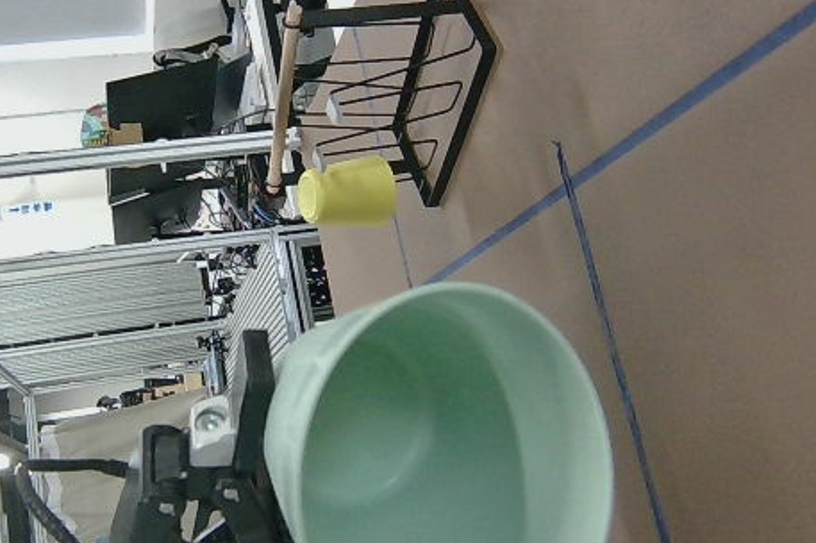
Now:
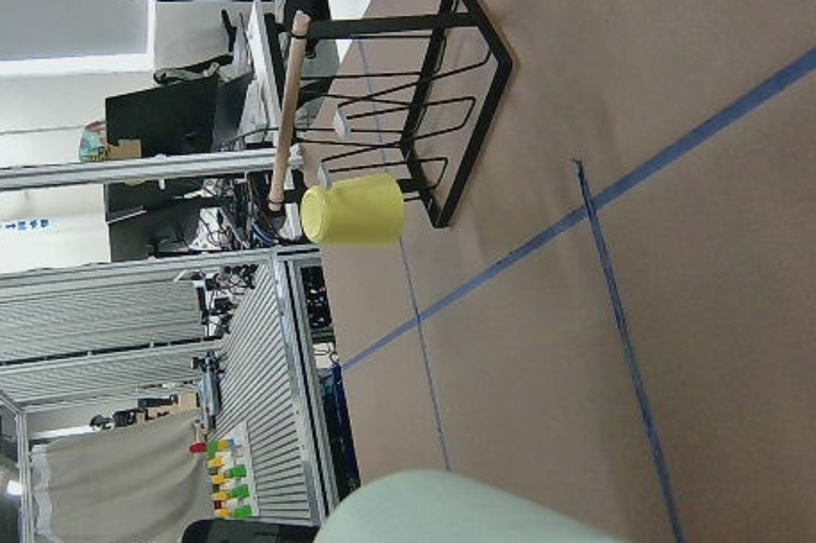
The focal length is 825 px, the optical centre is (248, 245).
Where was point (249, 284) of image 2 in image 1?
[251, 264]
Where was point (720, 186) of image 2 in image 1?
[683, 166]
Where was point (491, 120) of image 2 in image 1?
[477, 104]
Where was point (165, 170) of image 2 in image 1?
[166, 154]
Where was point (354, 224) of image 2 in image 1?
[349, 204]
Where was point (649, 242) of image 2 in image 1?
[621, 218]
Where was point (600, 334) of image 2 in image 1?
[579, 306]
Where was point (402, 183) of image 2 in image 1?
[395, 164]
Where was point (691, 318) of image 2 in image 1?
[660, 290]
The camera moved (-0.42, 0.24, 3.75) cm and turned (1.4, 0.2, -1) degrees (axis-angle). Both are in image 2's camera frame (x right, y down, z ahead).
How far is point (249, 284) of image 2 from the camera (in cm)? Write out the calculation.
Same point in image 1: (251, 264)
Lens distortion: small
Corrected for the turn = (251, 264) rotated by (-1.4, -0.2, 1) degrees = (248, 284)
Disparity in x = 248 - 249 = -1 px, too small to triangulate
Estimated depth ≈ 241.6 cm
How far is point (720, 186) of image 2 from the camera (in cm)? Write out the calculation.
Same point in image 1: (683, 166)
Lens distortion: small
Corrected for the turn = (683, 166) rotated by (-1.4, -0.2, 1) degrees = (680, 194)
Disparity in x = 680 - 720 = -40 px
Pixels from centre = 680 - 248 = 432 px
Depth = (focal length × move right - pixels from centre × move ahead) / disparity = (825 × (-0.42) - 432 × 3.75) / (-40) = (-346.5 - 1620) / (-40) = -1966.5 / (-40) = 49.2 cm
